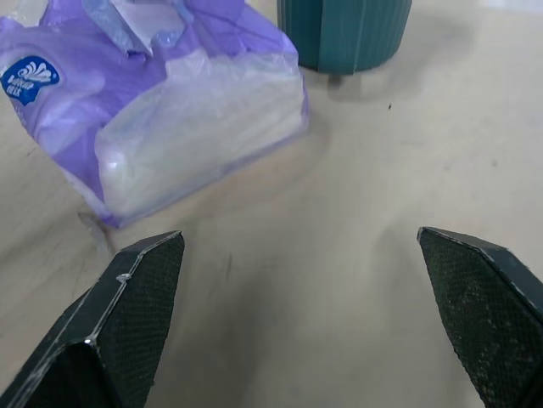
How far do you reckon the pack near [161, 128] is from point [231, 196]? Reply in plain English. I get 3.6 cm.
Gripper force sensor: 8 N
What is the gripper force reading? 8 N
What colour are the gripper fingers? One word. Black
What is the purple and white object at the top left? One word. Bag
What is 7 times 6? It is 42.
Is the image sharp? No, it looks somewhat soft and blurry.
